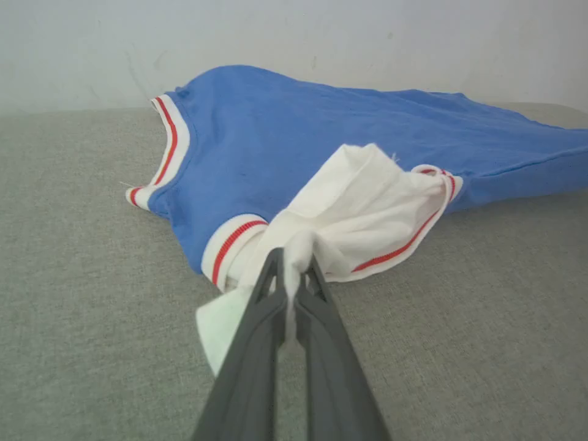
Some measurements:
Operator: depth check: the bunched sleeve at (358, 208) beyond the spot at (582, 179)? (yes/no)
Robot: no
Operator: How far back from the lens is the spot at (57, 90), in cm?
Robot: It's about 39.8 centimeters away.
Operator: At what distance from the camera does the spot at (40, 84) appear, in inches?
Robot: It's 15.2 inches away.
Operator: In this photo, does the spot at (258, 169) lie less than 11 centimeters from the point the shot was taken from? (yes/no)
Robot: no
